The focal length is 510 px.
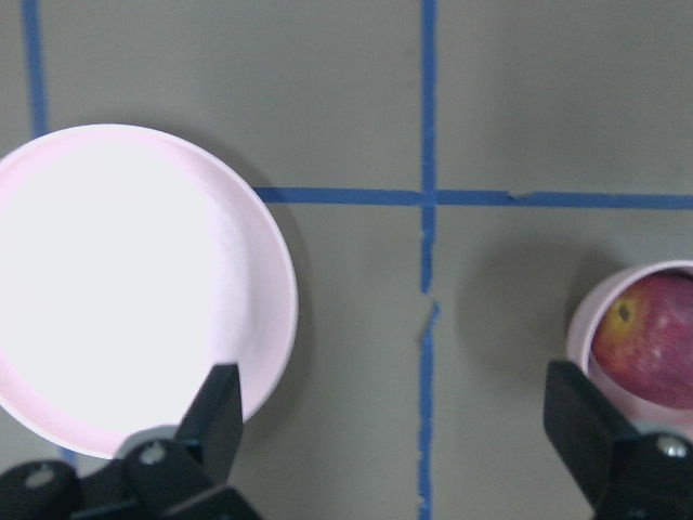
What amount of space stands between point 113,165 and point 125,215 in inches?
1.20

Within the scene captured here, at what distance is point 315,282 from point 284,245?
0.043 m

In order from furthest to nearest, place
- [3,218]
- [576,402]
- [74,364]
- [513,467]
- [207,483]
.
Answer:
[513,467]
[74,364]
[3,218]
[576,402]
[207,483]

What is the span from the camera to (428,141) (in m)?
0.323

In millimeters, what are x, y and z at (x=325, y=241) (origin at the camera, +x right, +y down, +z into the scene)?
(-19, -11, 325)

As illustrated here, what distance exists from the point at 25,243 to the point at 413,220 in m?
0.236

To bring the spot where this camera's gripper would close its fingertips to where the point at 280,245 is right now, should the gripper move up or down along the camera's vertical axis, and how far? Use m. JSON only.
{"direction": "up", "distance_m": 0.046}

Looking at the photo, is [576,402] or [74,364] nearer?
[576,402]

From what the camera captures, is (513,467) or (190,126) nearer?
(190,126)

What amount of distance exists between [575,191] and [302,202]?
18.0cm

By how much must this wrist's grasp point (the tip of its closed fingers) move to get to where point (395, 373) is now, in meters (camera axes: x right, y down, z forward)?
(0.016, 0.039, 0.181)

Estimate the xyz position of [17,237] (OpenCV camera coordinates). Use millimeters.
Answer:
(-200, -12, 299)

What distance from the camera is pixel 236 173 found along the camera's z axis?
0.316 m

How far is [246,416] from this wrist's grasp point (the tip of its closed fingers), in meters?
0.174

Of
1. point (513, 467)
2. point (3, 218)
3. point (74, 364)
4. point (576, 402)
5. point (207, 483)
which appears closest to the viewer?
point (207, 483)

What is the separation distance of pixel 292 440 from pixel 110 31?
0.916 ft

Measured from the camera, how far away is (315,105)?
315 millimetres

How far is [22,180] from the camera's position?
0.288 m

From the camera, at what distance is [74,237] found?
12.07 inches

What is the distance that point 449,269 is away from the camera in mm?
334

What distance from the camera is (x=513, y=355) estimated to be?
1.133 feet

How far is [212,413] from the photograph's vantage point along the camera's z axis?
0.118m

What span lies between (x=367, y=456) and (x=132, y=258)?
0.661 ft

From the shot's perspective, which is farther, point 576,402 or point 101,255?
point 101,255

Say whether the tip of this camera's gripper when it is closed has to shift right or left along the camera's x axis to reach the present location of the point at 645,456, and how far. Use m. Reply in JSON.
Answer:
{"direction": "right", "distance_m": 0.045}

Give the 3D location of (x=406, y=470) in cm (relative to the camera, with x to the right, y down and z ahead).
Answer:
(3.5, 14.7, 34.9)

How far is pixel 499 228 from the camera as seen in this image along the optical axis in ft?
1.095
